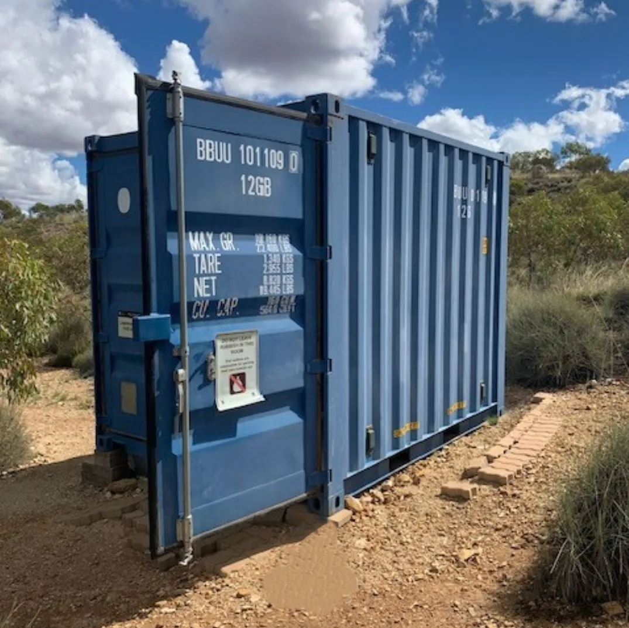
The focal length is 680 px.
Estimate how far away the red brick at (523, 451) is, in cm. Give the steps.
Edge pixels: (510, 449), (539, 453)
Real size ≈ 24.6 cm
Size in pixels = √((539 - 510)² + (453 - 449)²) = 29 px
Distance from the camera = focal length × real size / size in pixels = 680 × 24.6 / 29 = 576.8 cm
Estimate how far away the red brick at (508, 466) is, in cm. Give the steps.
Edge pixels: (494, 461), (520, 469)
Real size ≈ 21.1 cm
Size in pixels = √((520 - 494)² + (469 - 461)²) = 27 px
Distance from the camera = focal length × real size / size in pixels = 680 × 21.1 / 27 = 531.4 cm
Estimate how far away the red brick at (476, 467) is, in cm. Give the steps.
Edge pixels: (463, 478), (485, 456)
Real size ≈ 24.9 cm
Size in pixels = √((485 - 463)² + (478 - 456)²) = 31 px
Distance from the camera = focal length × real size / size in pixels = 680 × 24.9 / 31 = 546.2 cm
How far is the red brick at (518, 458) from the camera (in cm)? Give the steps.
Edge pixels: (501, 457), (534, 457)
Real size ≈ 26.8 cm
Size in pixels = 534 - 501 = 33 px
Distance from the camera = focal length × real size / size in pixels = 680 × 26.8 / 33 = 552.2 cm
